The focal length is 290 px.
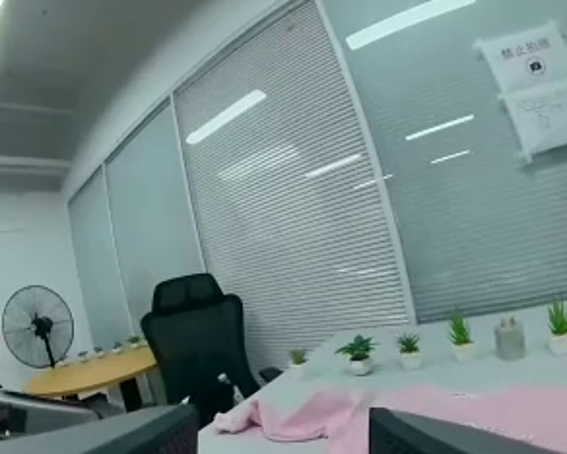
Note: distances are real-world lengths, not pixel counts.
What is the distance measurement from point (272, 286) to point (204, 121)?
105.1 cm

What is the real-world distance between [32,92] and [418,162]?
3576 mm

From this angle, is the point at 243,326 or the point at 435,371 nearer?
the point at 435,371

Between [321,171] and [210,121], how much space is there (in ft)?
2.62

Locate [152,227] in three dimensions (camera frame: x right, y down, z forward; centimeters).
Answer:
(-94.1, -0.8, 201.3)

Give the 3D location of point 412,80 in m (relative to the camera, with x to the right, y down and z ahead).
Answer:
(0.504, -0.589, 1.073)

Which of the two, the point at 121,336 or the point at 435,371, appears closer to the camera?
the point at 435,371

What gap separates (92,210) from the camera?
8.684ft

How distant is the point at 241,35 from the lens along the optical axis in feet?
5.03

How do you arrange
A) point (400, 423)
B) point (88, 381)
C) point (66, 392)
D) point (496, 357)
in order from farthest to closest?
point (88, 381) → point (66, 392) → point (496, 357) → point (400, 423)

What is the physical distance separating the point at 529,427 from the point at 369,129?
44.01 inches

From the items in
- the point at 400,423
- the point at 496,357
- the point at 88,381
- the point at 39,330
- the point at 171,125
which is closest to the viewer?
the point at 400,423

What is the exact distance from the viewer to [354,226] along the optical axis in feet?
3.96

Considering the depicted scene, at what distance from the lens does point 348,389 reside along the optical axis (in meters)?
0.62

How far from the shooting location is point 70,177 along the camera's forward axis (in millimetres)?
2974

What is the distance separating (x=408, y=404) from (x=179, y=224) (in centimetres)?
167.7

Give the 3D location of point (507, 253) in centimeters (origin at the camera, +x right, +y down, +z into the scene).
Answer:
(79.1, 7.2, 89.1)

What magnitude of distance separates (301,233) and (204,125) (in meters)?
0.92

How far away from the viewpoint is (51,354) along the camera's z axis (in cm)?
220.4

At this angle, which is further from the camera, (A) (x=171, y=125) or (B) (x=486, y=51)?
(A) (x=171, y=125)

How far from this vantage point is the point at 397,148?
111.6cm

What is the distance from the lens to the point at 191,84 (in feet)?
5.85

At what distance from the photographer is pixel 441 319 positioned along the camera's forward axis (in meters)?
1.01
